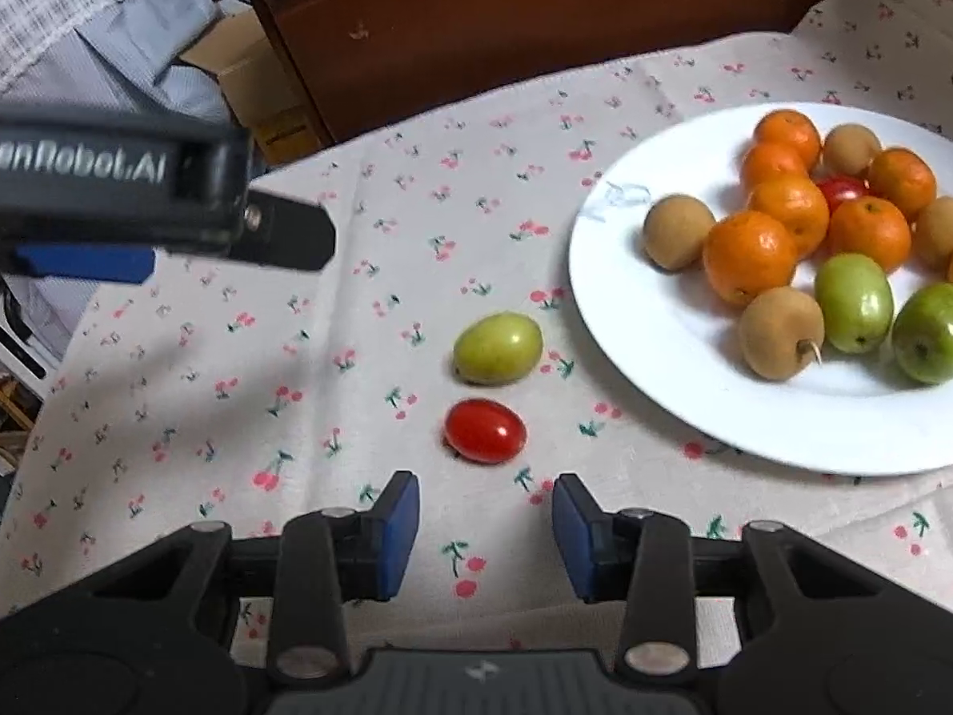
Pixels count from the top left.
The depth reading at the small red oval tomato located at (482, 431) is 0.185 m.
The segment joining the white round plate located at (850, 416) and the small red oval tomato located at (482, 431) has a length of 0.114 m.
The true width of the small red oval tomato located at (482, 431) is 0.027 m.
